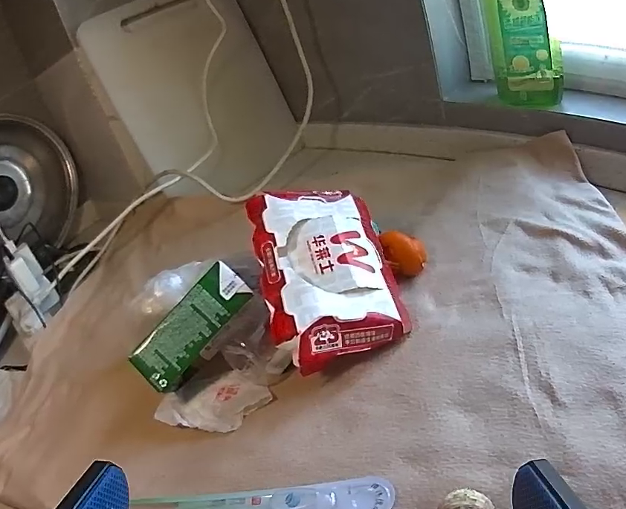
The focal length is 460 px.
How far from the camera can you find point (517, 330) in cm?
30.0

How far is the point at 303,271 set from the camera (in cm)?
33.0

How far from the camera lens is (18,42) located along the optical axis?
62.8 centimetres

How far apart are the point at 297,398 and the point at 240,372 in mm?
60

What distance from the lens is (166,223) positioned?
0.624m

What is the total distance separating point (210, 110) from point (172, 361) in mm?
453

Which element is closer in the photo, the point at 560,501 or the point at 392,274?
the point at 560,501

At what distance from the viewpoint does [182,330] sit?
1.071 ft

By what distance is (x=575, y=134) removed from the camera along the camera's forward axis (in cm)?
47.8

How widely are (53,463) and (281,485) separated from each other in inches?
8.93

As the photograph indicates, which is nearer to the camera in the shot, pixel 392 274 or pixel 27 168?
pixel 392 274

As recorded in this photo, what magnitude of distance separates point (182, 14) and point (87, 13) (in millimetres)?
150

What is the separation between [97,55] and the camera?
540 mm

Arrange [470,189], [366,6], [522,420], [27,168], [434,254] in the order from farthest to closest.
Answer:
1. [27,168]
2. [366,6]
3. [470,189]
4. [434,254]
5. [522,420]

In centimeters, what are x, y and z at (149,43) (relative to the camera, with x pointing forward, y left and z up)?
(58.7, 23.5, 31.5)

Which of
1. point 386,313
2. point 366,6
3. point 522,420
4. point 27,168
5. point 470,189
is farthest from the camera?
point 27,168

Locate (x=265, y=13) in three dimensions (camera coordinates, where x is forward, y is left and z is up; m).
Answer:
(0.667, 0.076, 0.394)

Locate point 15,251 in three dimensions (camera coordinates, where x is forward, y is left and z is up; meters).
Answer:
(0.534, 0.407, 0.020)

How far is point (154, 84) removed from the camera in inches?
23.54

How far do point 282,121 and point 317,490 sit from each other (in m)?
0.628

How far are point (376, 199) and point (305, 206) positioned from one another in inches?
7.42

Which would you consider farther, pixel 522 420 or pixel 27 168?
pixel 27 168

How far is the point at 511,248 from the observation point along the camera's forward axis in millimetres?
381
